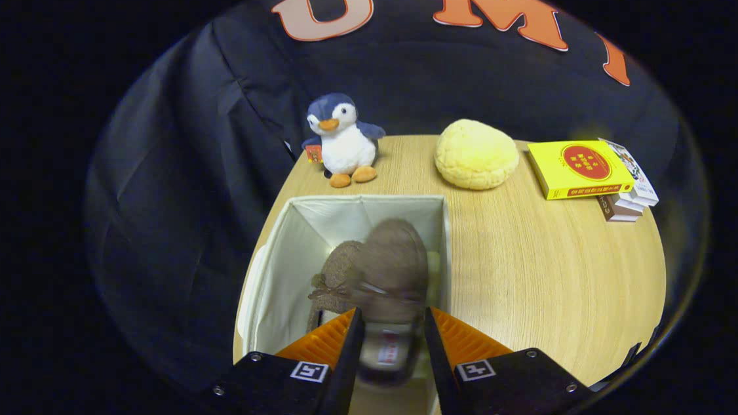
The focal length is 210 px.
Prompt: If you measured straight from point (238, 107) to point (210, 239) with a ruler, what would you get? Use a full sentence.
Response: From point (238, 107) to point (210, 239) it is 0.580 m.

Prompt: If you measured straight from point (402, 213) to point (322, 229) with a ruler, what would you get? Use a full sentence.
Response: From point (402, 213) to point (322, 229) it is 0.129 m.

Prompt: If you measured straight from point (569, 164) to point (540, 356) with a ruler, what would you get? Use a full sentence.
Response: From point (569, 164) to point (540, 356) it is 0.521 m.

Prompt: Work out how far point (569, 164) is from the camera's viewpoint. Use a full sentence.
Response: Point (569, 164) sits 0.328 m from the camera.

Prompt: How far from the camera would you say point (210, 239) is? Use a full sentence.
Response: Point (210, 239) is at a depth of 0.616 m.

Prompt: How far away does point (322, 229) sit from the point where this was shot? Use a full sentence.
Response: The depth of point (322, 229) is 0.314 m.

